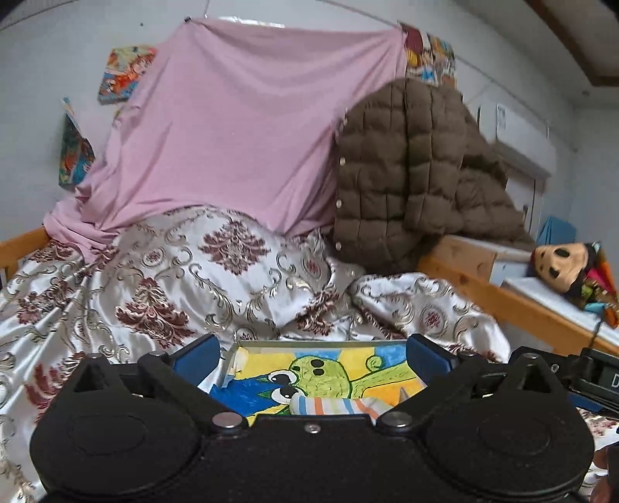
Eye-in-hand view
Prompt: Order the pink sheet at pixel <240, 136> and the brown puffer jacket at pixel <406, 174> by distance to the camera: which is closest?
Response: brown puffer jacket

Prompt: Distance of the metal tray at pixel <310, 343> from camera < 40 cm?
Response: no

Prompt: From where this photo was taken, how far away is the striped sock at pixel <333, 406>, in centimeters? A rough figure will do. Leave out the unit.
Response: 39

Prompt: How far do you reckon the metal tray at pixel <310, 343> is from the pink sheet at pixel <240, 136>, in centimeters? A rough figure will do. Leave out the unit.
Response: 80

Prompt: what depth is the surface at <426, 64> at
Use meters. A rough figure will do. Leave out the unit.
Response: 1.17

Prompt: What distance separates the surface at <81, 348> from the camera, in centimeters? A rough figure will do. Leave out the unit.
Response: 36

